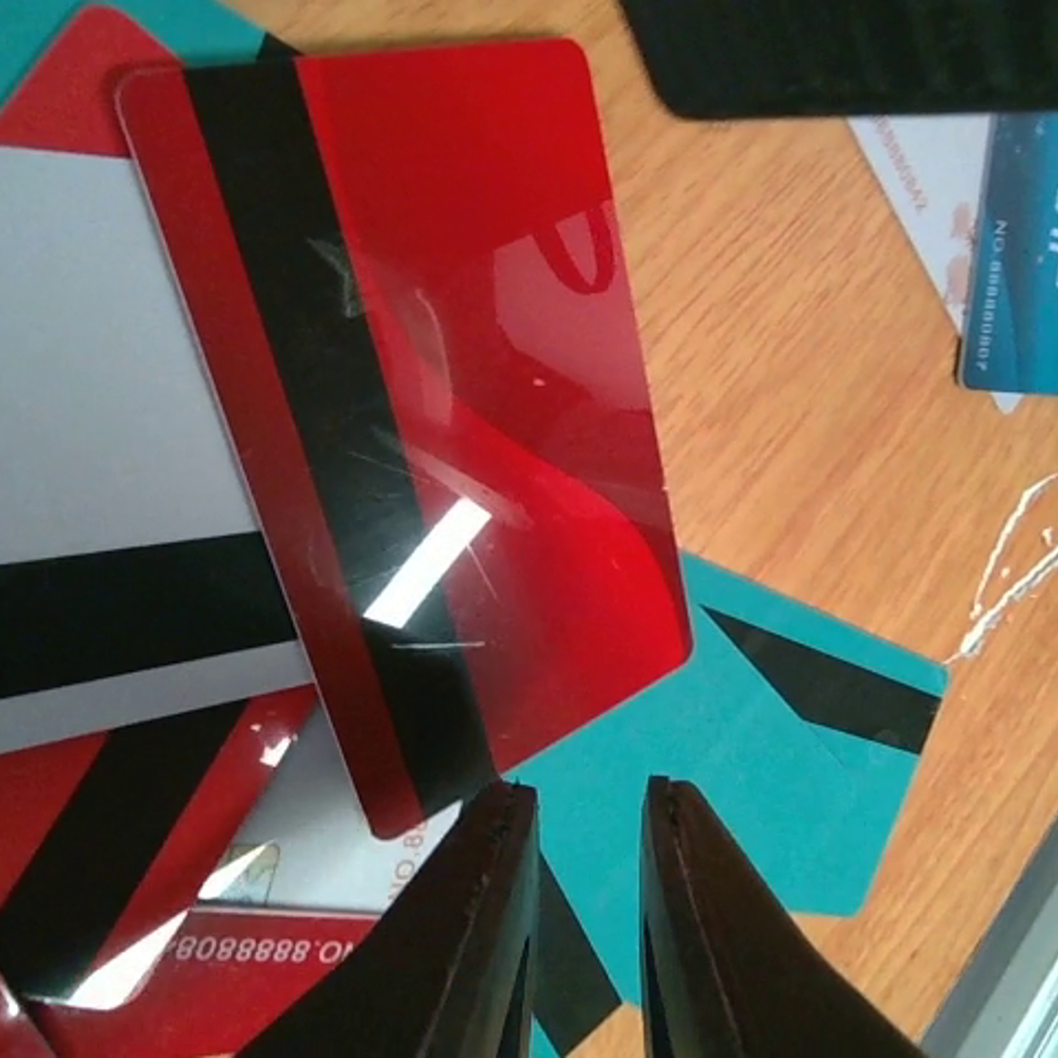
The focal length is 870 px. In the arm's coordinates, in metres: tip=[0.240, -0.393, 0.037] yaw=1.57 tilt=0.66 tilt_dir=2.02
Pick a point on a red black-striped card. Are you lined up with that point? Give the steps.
Red black-striped card: pixel (393, 236)
Spot straight below the gripper: (497, 758)
Gap right in the picture ≈ -0.013 m
Gap up in the picture ≈ 0.064 m
Picture right, in the arm's axes = (cos(yaw), sin(yaw)) = (cos(1.57), sin(1.57)) = (0.001, 1.000)
Picture up, in the arm's axes = (-sin(yaw), cos(yaw)) = (-1.000, 0.001)
Move = gap right * picture right + gap up * picture up = -0.013 * (0.001, 1.000) + 0.064 * (-1.000, 0.001) = (-0.064, -0.013) m
Goal = tip + move = (0.240, -0.393) + (-0.064, -0.013) = (0.176, -0.406) m
Length of the move = sqrt((-0.064)^2 + (-0.013)^2) = 0.065 m
Lined up (within 0.02 m)? 0.065 >= 0.02, so no
